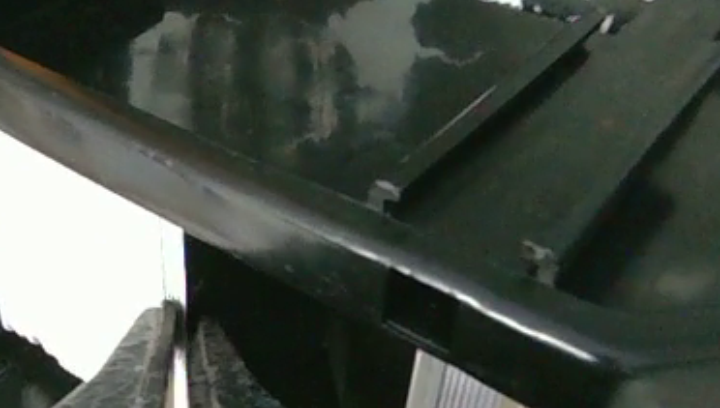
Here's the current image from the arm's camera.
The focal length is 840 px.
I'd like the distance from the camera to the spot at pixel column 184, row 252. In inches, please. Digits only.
5.0
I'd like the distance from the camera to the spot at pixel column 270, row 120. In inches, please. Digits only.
4.0
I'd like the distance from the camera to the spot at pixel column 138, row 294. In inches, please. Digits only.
5.7
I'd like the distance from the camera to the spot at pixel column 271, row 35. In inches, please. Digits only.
4.9
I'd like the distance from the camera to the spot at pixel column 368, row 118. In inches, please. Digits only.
4.1
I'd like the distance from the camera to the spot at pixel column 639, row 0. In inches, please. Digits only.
5.3
